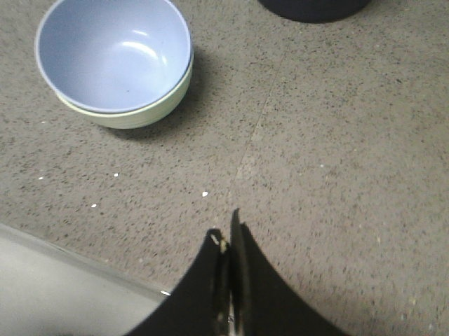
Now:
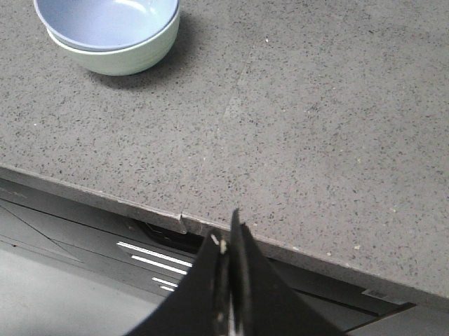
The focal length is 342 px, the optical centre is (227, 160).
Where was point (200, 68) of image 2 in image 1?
[213, 118]
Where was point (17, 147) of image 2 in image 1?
[22, 204]
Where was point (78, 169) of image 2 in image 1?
[84, 233]
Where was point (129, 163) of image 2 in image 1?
[136, 229]
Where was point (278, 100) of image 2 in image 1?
[294, 161]
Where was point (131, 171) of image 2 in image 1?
[138, 239]
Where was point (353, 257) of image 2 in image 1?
out of view
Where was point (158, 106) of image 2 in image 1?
[168, 162]
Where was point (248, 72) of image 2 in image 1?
[263, 125]
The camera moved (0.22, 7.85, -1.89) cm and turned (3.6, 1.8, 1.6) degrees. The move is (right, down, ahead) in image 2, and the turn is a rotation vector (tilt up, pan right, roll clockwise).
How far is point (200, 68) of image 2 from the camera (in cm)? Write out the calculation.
In image 1: (213, 118)
Lens distortion: small
Without the rotation = (213, 118) rotated by (-3.6, -1.8, -1.6) degrees = (201, 140)
Parallax in y = 140 - 68 = 72 px
Pixels from centre = 140 - 160 = -20 px
Depth = (focal length × move down - pixels from centre × move ahead) / parallax = (342 × 7.85 - (-20) × (-1.89)) / 72 = (2684.7 - 37.8) / 72 = 2646.9 / 72 = 36.8 cm
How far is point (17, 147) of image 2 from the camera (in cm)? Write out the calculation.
In image 1: (22, 204)
Lens distortion: small
Without the rotation = (22, 204) rotated by (-3.6, -1.8, -1.6) degrees = (6, 233)
Parallax in y = 233 - 147 = 86 px
Pixels from centre = 233 - 160 = 73 px
Depth = (focal length × move down - pixels from centre × move ahead) / parallax = (342 × 7.85 - 73 × (-1.89)) / 86 = (2684.7 - (-137.97)) / 86 = 2822.67 / 86 = 32.8 cm
